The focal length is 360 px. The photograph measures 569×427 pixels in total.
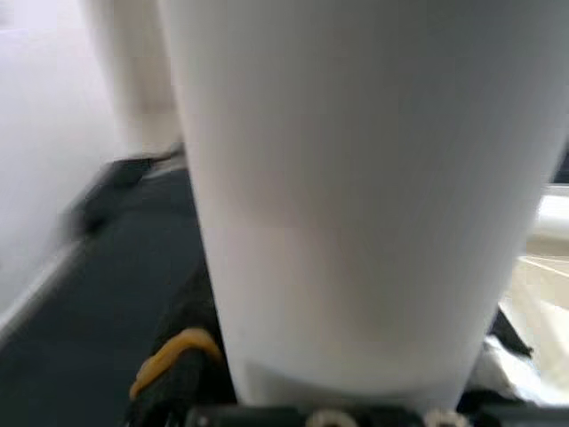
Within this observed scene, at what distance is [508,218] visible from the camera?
5.2 cm

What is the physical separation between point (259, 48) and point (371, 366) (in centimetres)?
5.6

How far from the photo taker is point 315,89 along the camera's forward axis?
0.042 m

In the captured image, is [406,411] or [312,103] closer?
[312,103]

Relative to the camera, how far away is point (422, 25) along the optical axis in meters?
0.037

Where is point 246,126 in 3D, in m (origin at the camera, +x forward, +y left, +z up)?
(0.046, 0.005, 0.011)

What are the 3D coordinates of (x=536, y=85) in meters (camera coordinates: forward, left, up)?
(0.042, -0.029, 0.014)

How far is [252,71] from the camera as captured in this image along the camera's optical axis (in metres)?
0.043

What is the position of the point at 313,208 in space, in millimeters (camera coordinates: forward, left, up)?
(50, -4, 0)

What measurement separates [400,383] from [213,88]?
2.41 inches

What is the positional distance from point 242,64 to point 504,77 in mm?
31

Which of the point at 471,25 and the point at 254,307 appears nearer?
the point at 471,25

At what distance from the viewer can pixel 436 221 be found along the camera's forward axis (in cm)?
4.9

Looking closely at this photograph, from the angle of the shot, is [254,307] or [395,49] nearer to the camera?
[395,49]

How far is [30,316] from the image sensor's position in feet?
1.078

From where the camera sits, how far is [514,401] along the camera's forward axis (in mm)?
68

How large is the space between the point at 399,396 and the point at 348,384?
0.035ft

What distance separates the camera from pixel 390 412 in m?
0.065

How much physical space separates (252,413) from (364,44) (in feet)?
0.199

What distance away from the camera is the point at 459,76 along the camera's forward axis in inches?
1.57
